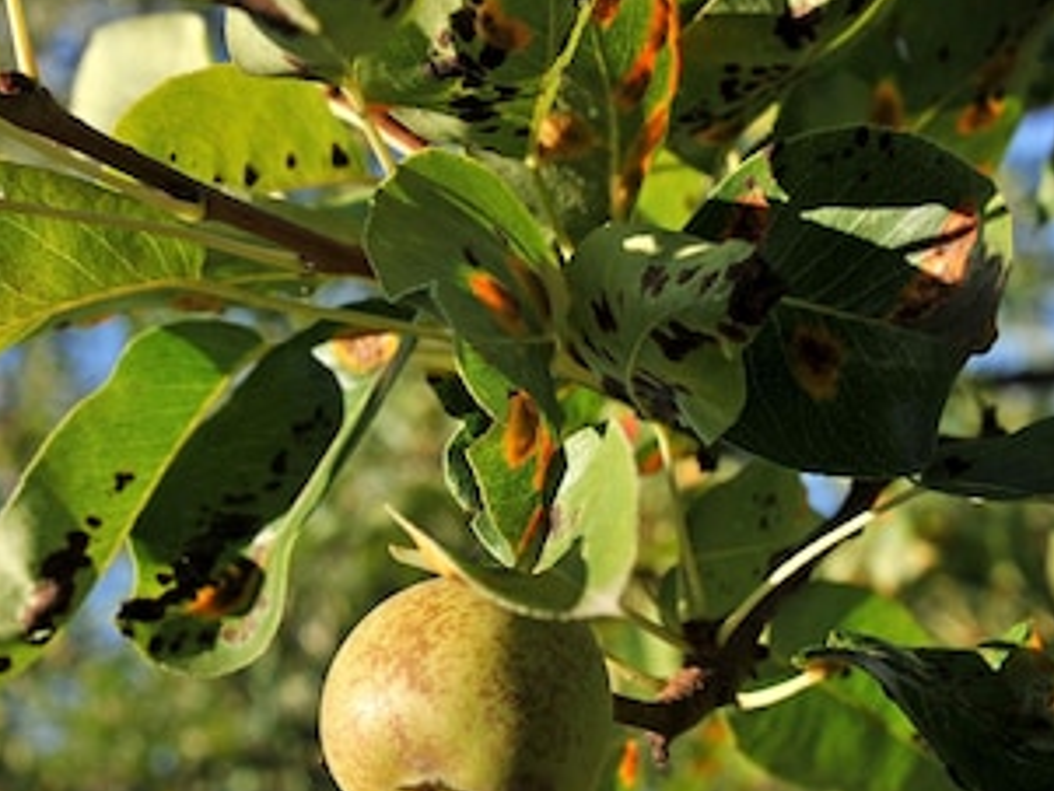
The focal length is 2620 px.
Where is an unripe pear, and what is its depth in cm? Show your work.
Pixel: (463, 722)
Endpoints: (327, 677), (597, 768)
Size in the image = sqrt((597 - 327)**2 + (768 - 677)**2) = 285 px
True size ~ 3.5 cm
Depth = focal length * true size / size in the image = 2620 * 3.5 / 285 = 32.2 cm
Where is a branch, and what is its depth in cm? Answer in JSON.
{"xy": [166, 180], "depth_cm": 32.7}
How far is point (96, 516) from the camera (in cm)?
37.0
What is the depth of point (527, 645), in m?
0.32
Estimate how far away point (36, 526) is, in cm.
36.3
